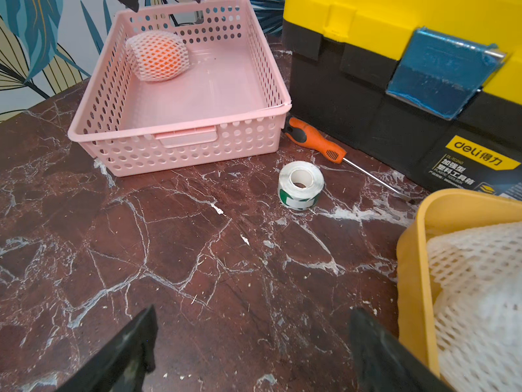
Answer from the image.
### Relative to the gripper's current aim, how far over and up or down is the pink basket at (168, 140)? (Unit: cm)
Shift it 10.0 cm to the left and 2.3 cm up.

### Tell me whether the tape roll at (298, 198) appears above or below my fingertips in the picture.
In the picture, the tape roll at (298, 198) is above the fingertips.

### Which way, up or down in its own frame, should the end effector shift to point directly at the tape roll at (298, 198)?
To aim directly at the tape roll at (298, 198), the end effector must shift, in its own frame, down.

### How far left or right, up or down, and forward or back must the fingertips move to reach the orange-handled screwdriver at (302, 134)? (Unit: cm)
To get to the orange-handled screwdriver at (302, 134): 7.1 cm to the right, 1.8 cm up and 25.3 cm forward.

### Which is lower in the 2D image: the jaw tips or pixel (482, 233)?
In the 2D image, the jaw tips appear lower than pixel (482, 233).

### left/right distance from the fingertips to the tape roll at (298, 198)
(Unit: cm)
Maybe 5.4 cm to the right.

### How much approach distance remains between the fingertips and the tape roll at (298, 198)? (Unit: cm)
16.5 cm ahead.

